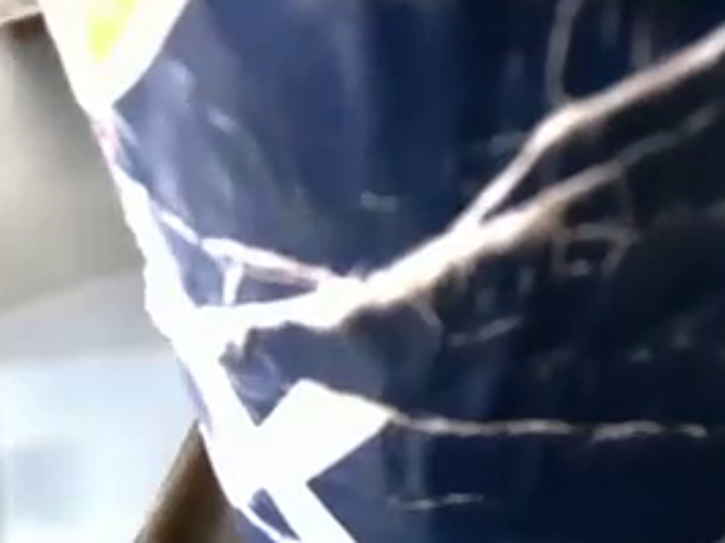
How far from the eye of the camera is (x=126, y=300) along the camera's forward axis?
0.948 ft

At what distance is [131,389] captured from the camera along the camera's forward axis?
10.37 inches

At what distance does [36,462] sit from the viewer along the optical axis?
0.247m

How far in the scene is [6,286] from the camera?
0.293 metres

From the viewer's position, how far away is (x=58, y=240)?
309mm

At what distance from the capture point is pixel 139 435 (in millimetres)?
252

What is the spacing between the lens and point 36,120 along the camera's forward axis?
35.4 centimetres

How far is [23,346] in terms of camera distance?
276 mm
